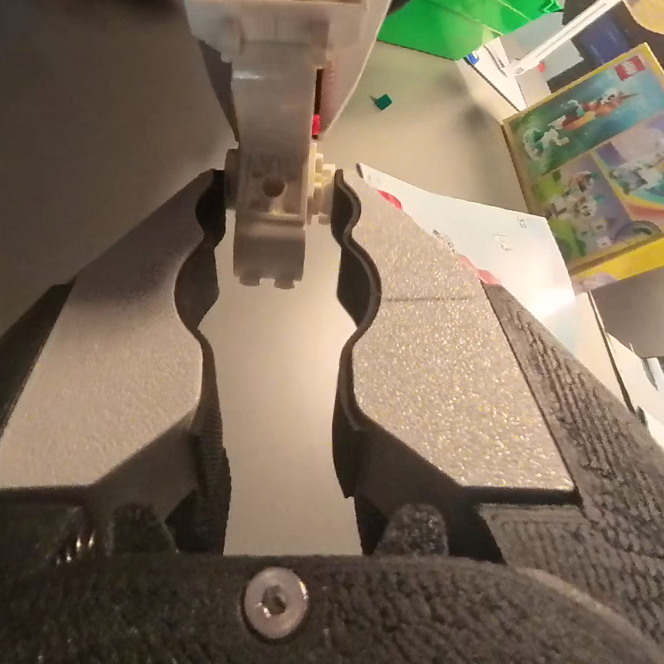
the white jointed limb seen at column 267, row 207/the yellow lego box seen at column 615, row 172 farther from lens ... the yellow lego box
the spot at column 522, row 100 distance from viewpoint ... 67.5 centimetres
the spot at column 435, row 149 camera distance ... 40.2 centimetres
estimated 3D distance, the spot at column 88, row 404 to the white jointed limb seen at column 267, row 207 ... 5.9 centimetres
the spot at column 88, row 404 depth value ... 7.4 centimetres
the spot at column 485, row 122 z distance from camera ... 53.1 centimetres
